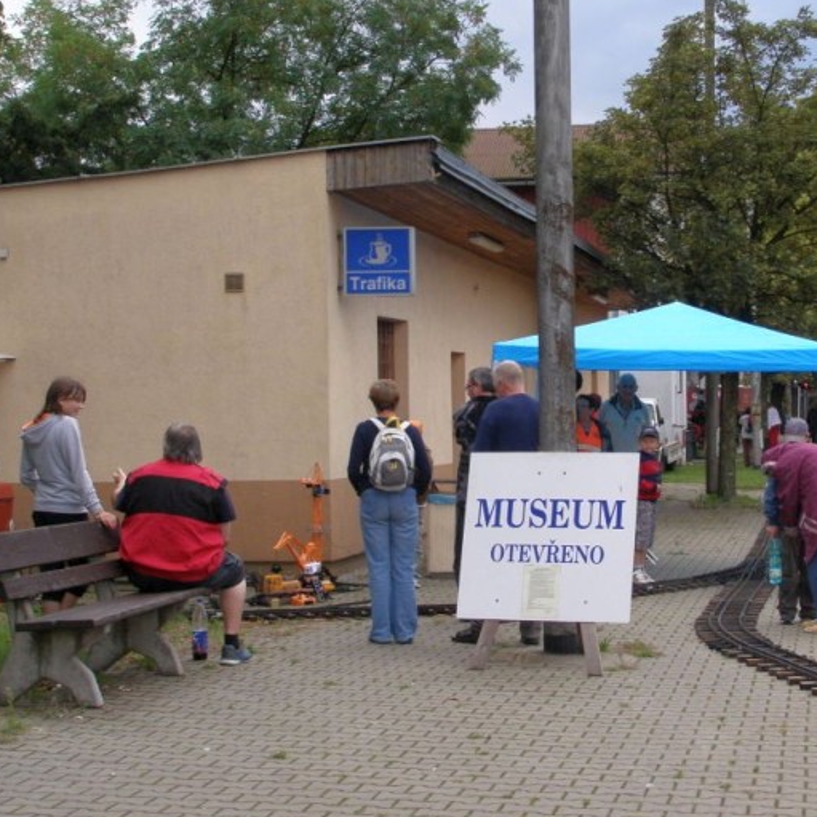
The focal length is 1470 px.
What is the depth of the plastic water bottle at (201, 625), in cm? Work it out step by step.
Edge pixels: (199, 597), (199, 661)
Physical span ≈ 38.9 cm
Span in the image = 661 − 597 = 64 px
Depth = focal length × physical span ÷ span in the image = 1470 × 38.9 ÷ 64 = 893.5 cm
